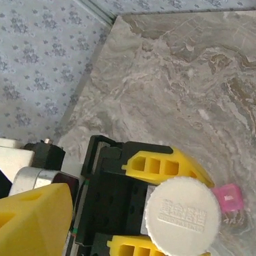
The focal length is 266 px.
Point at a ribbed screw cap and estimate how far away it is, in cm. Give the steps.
Position in the image: (183, 206)
Endpoints: (145, 216), (221, 216)
Size in the image = 221 - 145 = 76 px
Real size ≈ 4.0 cm
Depth = focal length · real size / size in the image = 266 · 4.0 / 76 = 14.0 cm
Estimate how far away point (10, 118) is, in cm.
73.9
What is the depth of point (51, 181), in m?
0.144
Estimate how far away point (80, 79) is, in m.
0.889
